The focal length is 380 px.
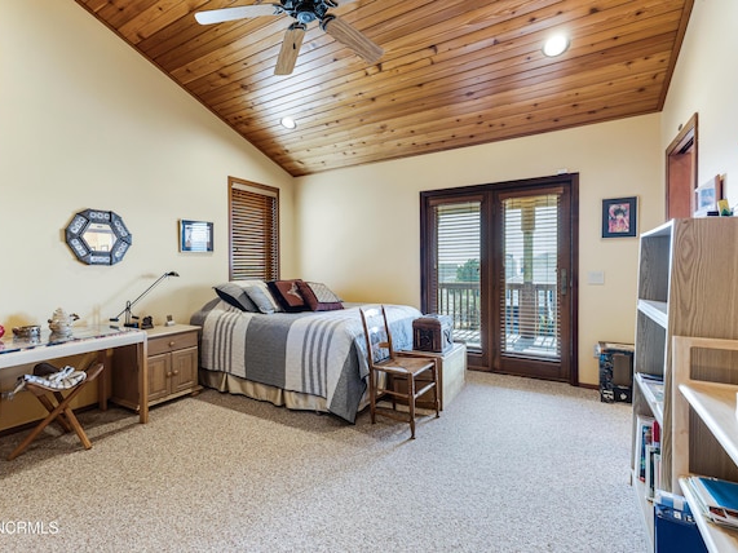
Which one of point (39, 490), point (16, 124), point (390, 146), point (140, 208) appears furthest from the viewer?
point (390, 146)

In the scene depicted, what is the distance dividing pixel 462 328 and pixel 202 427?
287 cm

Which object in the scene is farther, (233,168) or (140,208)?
(233,168)

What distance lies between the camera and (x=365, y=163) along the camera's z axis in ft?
16.2

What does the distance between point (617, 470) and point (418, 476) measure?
46.2 inches

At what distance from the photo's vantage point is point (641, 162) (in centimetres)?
355

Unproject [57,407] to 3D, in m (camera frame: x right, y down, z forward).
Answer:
(-2.14, 0.90, 2.54)

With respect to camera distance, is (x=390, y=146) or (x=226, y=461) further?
(x=390, y=146)

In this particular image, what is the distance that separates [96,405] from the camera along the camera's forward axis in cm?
329

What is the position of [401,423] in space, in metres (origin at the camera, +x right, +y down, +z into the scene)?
(0.25, 1.13, 2.96)

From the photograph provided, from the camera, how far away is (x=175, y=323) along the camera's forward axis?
3849 mm

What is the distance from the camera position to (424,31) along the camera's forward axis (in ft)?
9.85

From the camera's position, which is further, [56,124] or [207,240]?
[207,240]

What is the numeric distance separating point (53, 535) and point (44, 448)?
1093 mm

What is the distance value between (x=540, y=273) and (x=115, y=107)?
4427 mm

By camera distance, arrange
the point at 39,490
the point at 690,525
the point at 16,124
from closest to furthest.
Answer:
the point at 690,525 < the point at 39,490 < the point at 16,124

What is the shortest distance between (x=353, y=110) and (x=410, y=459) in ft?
10.9

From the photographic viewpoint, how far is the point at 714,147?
7.25 feet

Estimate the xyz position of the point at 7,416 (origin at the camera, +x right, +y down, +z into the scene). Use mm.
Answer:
(-2714, 1051, 2768)

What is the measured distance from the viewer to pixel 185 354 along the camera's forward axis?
3.50 meters

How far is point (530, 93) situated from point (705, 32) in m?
1.28

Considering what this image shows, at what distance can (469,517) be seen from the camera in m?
1.88

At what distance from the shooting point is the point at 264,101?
405 centimetres
